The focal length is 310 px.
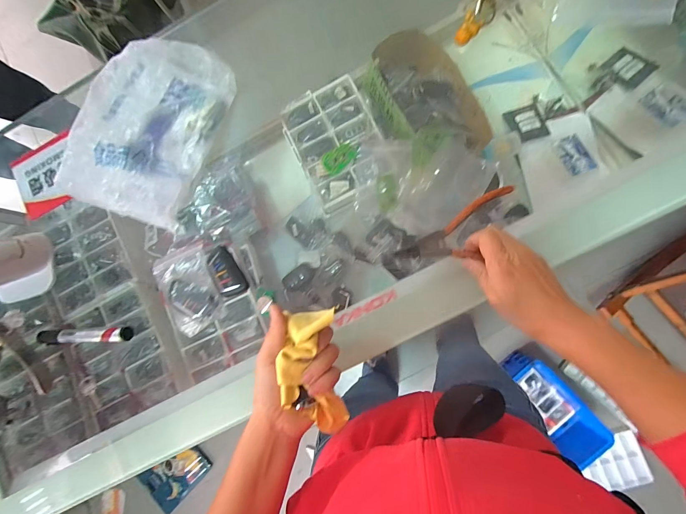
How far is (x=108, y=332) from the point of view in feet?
1.284

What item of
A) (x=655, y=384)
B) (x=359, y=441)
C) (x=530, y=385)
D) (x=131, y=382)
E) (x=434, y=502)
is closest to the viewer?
(x=434, y=502)

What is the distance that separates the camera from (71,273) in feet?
1.962

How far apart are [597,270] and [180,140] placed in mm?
1277

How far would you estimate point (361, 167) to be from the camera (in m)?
0.633

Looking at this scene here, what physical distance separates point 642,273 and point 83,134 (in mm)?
1481

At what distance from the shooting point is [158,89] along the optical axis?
401 millimetres

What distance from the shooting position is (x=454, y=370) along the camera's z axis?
582 mm

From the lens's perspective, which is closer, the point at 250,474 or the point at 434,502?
the point at 434,502

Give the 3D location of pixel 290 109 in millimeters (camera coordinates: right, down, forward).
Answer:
(-110, -309, 645)

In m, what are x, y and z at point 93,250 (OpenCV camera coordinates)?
(-0.490, -0.012, 0.602)

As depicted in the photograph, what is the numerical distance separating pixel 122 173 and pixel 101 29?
51.36 inches

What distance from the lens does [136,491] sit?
50.02 inches

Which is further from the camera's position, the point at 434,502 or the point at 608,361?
the point at 608,361

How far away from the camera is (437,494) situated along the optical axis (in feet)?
0.581

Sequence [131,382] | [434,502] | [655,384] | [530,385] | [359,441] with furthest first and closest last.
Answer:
[530,385]
[131,382]
[359,441]
[655,384]
[434,502]

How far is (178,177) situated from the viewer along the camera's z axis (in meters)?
0.387

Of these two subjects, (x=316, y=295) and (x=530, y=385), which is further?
(x=530, y=385)

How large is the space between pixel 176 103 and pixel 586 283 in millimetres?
1293

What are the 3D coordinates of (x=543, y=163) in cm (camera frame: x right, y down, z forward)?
(39.5, -18.4, 60.4)

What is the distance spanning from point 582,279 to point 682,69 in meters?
0.678

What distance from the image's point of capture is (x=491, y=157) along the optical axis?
0.595m

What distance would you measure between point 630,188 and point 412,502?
40.3 centimetres
